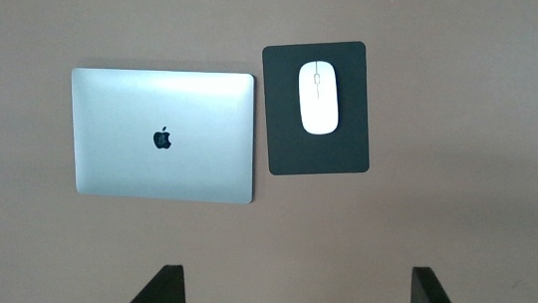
### If you reflected this image in a mirror held along its bottom edge, would the reflection show the silver laptop to the left or right of the mouse?
left

### Is a leftward move in the image the correct choice for getting from the silver laptop to the mouse?
no

